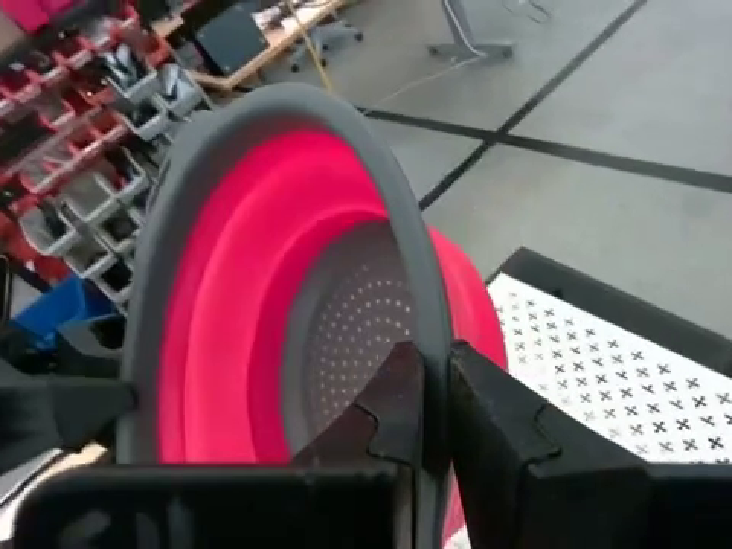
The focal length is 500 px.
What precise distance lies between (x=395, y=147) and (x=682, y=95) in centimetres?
134.1

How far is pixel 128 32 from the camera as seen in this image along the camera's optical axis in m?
1.852

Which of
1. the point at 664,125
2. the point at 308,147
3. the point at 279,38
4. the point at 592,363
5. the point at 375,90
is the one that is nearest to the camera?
the point at 308,147

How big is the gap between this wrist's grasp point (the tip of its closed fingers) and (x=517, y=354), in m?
0.235

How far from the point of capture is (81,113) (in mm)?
1889

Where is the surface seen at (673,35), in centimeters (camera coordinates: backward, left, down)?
(-221.7, -142.7, -110.8)

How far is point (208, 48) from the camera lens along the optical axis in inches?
76.54

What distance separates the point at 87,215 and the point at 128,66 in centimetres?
59.8

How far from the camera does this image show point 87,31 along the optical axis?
181.8 centimetres

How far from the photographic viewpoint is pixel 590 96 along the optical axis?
2188 mm

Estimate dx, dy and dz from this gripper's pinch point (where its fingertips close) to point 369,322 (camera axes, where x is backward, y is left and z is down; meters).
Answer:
(-0.073, 0.012, -0.001)

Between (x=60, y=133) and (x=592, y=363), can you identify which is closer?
(x=592, y=363)

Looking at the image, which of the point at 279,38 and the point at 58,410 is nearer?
the point at 58,410

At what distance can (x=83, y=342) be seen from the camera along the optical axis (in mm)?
278

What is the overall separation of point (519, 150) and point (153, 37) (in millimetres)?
1578

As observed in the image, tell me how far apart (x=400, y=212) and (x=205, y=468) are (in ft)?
0.273

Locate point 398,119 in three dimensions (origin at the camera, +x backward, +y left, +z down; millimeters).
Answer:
(-2894, -196, -913)

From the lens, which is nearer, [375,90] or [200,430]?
[200,430]

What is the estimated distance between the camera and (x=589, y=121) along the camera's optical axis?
81.80 inches

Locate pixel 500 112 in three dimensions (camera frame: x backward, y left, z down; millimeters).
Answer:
(-2437, -678, -813)

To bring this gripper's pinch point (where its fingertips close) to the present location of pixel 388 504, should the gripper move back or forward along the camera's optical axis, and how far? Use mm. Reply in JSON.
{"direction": "back", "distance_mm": 75}

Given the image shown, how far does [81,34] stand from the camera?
1.811 m

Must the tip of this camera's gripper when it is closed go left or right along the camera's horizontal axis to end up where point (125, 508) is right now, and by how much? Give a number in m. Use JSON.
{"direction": "left", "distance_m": 0.031}

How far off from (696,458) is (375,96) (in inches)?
128.89

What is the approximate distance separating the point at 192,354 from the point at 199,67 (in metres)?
2.160

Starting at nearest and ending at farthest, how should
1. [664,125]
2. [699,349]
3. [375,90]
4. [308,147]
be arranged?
1. [308,147]
2. [699,349]
3. [664,125]
4. [375,90]

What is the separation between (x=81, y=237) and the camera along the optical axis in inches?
78.22
